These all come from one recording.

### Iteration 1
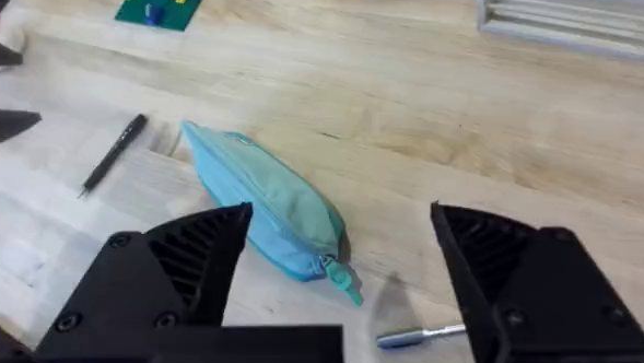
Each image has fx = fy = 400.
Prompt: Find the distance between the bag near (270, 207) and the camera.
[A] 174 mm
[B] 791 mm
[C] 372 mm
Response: C

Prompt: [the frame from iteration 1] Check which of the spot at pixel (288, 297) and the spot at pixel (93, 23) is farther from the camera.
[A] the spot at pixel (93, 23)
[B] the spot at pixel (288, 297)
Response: A

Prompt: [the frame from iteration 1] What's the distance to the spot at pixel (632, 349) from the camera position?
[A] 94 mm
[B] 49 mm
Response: A


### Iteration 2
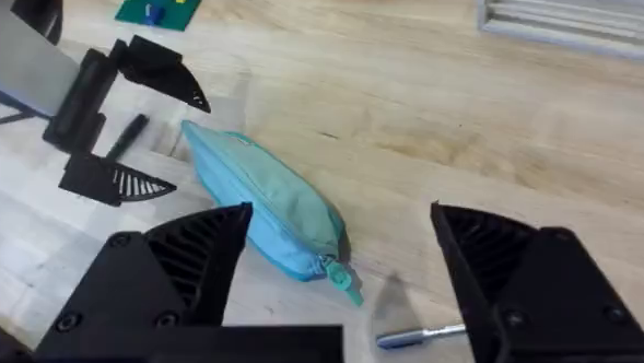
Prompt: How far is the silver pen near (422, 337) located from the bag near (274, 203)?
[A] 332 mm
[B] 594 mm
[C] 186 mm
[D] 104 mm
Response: C

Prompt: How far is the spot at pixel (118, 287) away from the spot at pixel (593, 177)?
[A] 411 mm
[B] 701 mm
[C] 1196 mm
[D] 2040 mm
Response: A

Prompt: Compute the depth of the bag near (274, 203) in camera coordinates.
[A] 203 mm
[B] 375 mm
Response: B

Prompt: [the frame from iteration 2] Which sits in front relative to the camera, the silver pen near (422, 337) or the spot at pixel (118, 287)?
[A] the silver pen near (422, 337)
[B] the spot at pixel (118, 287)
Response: B


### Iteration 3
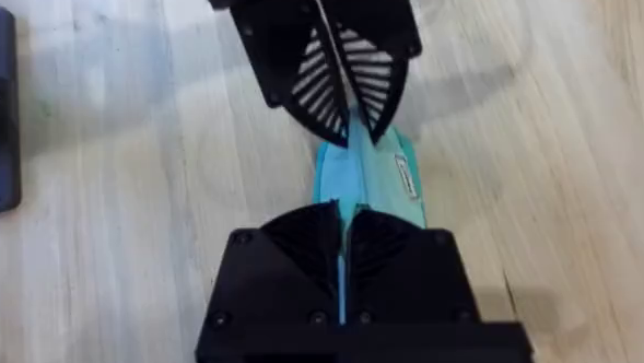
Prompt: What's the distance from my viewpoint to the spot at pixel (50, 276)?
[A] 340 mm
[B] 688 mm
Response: A

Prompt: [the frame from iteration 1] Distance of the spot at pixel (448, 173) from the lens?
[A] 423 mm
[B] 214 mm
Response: A

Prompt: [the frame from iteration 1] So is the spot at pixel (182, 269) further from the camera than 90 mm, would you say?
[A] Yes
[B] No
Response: A


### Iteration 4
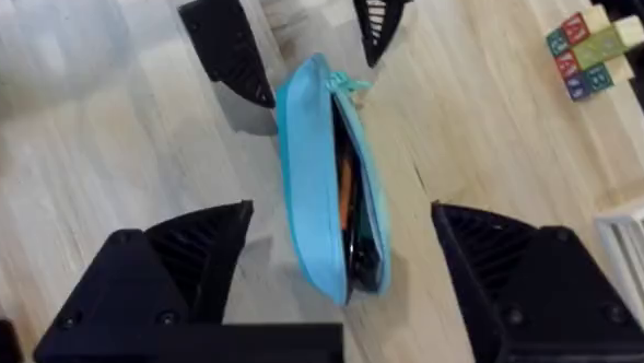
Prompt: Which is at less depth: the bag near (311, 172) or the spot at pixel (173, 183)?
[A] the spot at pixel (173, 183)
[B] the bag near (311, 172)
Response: B

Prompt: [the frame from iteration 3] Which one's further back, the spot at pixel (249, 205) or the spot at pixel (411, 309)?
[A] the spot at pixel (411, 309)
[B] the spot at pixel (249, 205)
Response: B

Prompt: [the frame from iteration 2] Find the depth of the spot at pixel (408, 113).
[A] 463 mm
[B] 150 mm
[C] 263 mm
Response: A

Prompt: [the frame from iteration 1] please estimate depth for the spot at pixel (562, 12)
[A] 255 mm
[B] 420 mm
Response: B

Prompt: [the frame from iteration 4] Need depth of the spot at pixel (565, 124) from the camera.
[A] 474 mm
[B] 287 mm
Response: A

